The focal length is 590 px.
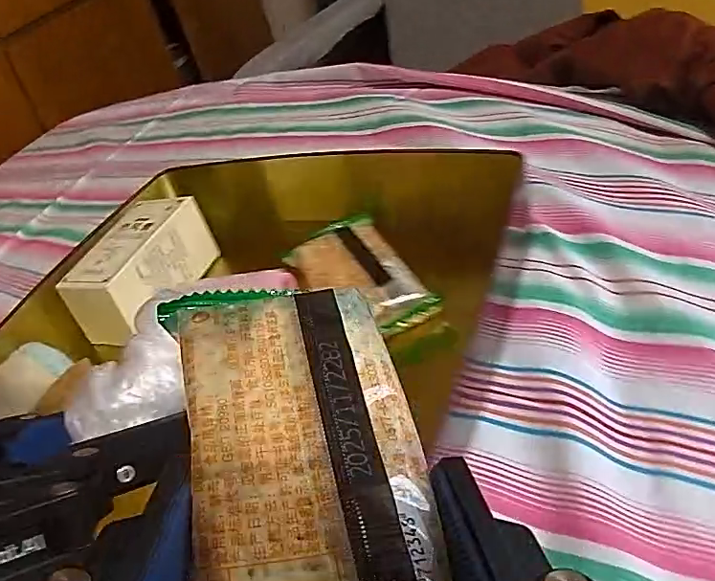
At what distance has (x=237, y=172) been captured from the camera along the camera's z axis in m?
0.407

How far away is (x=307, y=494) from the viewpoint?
0.104m

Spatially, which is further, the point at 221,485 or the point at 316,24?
the point at 316,24

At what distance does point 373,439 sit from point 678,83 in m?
0.409

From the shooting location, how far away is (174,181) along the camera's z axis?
0.429m

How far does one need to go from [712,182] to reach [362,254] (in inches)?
9.60

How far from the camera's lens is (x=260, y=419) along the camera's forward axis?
11.5cm

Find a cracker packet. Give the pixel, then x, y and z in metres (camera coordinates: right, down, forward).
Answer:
(300, 505), at (-0.010, 0.040, 0.102)

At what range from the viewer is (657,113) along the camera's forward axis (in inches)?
16.19

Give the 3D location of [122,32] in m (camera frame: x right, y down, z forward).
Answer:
(-0.489, -0.555, 1.087)

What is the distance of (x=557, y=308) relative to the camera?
286 mm

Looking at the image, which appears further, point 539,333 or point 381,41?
point 381,41

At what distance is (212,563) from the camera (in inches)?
3.73

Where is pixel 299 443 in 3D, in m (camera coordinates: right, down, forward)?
(-0.011, 0.030, 0.112)

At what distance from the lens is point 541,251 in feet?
1.057

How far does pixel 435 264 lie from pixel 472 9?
0.805m

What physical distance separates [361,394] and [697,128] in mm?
396

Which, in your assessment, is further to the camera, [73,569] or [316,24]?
[316,24]
